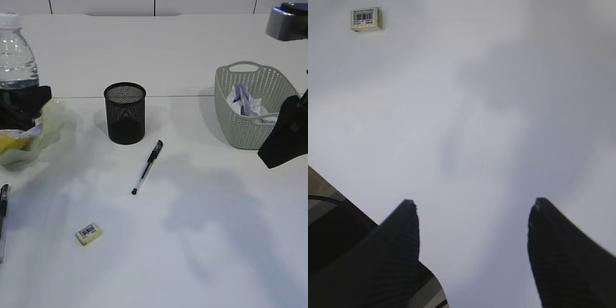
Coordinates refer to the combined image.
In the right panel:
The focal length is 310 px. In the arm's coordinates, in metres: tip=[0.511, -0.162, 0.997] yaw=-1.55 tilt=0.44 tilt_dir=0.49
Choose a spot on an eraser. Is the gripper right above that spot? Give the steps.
Eraser: pixel (366, 19)
Going straight down, the gripper lands at: (509, 159)
Gap right in the picture ≈ -0.157 m
Gap up in the picture ≈ 0.153 m
Picture right, in the arm's axes = (cos(yaw), sin(yaw)) = (cos(-1.55), sin(-1.55)) = (0.021, -1.000)
Picture up, in the arm's axes = (-sin(yaw), cos(yaw)) = (1.000, 0.021)
Move = gap right * picture right + gap up * picture up = -0.157 * (0.021, -1.000) + 0.153 * (1.000, 0.021) = (0.150, 0.160) m
Target = tip + move = (0.511, -0.162) + (0.150, 0.160) = (0.661, -0.002) m
Distance to move = sqrt(0.150^2 + 0.160^2) = 0.219 m
Lined up (within 0.02 m)? 0.219 >= 0.02, so no
